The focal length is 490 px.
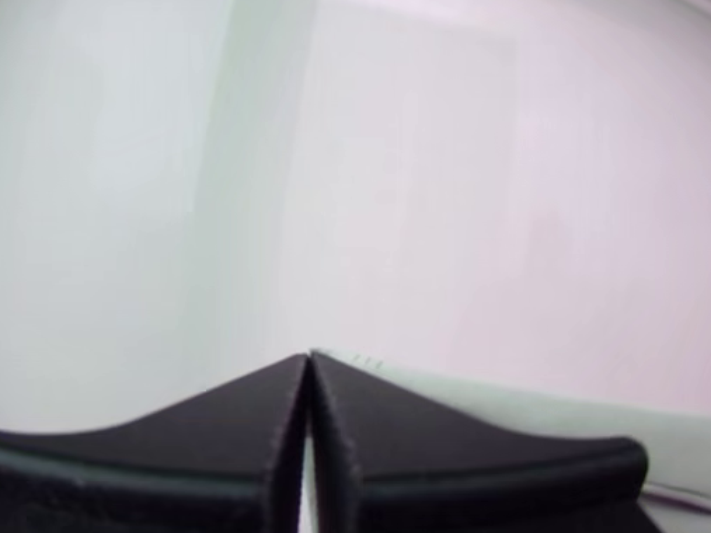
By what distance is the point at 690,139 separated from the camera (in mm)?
702

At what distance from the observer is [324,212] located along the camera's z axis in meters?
0.668

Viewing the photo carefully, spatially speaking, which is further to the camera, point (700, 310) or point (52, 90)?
point (700, 310)

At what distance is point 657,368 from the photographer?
719mm

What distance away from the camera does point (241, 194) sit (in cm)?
65.9

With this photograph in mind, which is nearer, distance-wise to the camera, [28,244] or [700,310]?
[28,244]

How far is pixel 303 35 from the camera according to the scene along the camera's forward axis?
65.3 centimetres

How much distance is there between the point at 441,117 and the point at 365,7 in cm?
20.4

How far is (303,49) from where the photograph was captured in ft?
2.146

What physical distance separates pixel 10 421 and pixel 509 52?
1.018 meters

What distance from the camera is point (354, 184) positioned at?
669 mm

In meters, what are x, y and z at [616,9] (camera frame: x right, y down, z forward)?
(0.475, -0.441, 0.677)

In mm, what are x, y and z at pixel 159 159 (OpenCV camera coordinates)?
(-282, -154, 648)

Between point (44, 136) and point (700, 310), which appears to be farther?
point (700, 310)

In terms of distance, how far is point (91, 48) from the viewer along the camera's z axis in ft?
2.062

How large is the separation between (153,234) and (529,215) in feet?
1.803

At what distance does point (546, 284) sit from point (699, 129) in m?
0.442
